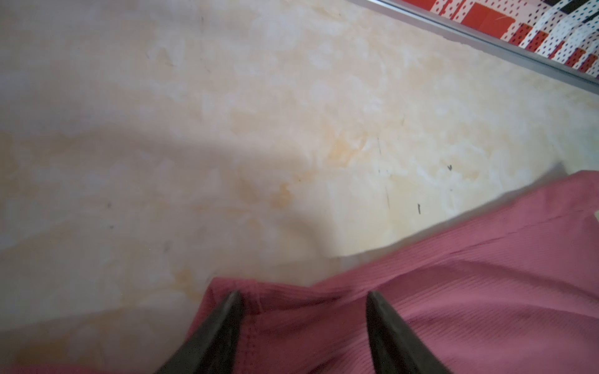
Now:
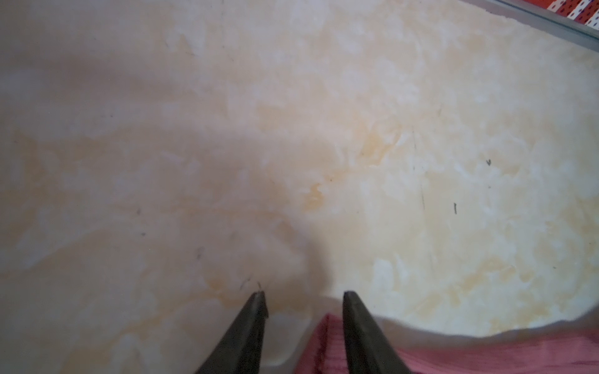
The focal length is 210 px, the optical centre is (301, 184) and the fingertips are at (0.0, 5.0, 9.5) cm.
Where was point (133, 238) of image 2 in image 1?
[102, 230]
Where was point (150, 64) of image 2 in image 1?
[130, 71]
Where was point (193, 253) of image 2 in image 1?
[161, 246]
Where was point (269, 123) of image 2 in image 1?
[242, 128]
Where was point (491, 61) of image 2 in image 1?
[449, 80]
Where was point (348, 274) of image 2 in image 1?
[314, 268]
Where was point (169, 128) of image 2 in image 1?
[144, 129]
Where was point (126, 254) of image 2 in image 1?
[92, 246]
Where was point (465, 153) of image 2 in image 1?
[427, 159]
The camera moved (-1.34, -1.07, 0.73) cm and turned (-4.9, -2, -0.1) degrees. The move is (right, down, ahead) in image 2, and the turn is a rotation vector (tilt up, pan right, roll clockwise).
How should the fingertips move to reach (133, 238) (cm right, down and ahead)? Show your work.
In image 1: (102, 230)
Lens distortion: small
Corrected for the turn = (102, 230) rotated by (4.9, 2, 0.1) degrees = (118, 210)
Parallax in y = 210 - 238 = -28 px
Pixels from centre = 210 - 184 = 26 px
Depth = (focal length * move down - pixels from centre * move ahead) / parallax = (210 * (-1.07) - 26 * 0.73) / (-28) = (-224.7 - 18.98) / (-28) = -243.68 / (-28) = 8.7 cm
Right of the camera = (x - centre x) * depth / focal length = (133 - 301) * 8.7 / 210 = -7.0 cm
Down from the camera = (y - centre y) * depth / focal length = (238 - 184) * 8.7 / 210 = 2.2 cm
Offset = (right, down, depth) - fingertips = (-7.0, 2.2, 8.7) - (0.0, 5.0, 9.5) = (-7.0, -2.8, -0.8) cm
Between the fingers? no
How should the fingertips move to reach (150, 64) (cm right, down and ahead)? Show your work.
In image 1: (130, 71)
Lens distortion: small
Corrected for the turn = (130, 71) rotated by (4.9, 2, 0.1) degrees = (134, 50)
Parallax in x = 134 - 150 = -16 px
Pixels from centre = 134 - 301 = -167 px
Depth = (focal length * move right - pixels from centre * move ahead) / parallax = (210 * (-1.34) - (-167) * 0.73) / (-16) = (-281.4 - (-121.91)) / (-16) = -159.49 / (-16) = 10.0 cm
Right of the camera ≈ -7.2 cm
Down from the camera ≈ -5.4 cm
Offset = (right, down, depth) - fingertips = (-7.2, -5.4, 10.0) - (0.0, 5.0, 9.5) = (-7.2, -10.4, 0.5) cm
Between the fingers? no
